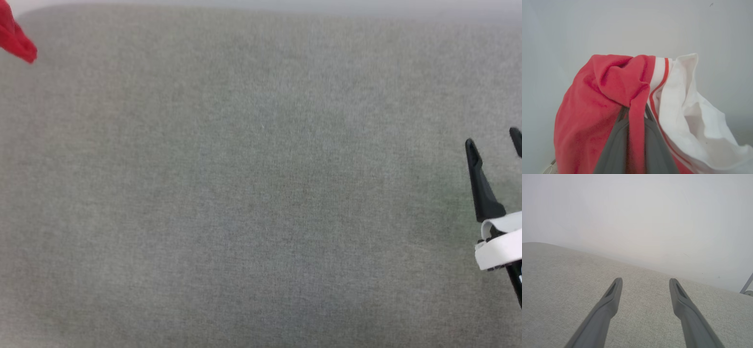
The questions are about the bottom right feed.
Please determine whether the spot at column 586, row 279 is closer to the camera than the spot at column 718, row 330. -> no
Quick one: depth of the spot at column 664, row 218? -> 0.421 meters
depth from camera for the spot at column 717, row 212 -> 0.358 meters
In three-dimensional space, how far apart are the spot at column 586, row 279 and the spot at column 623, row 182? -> 0.346 meters
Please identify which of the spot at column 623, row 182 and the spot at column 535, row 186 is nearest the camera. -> the spot at column 623, row 182
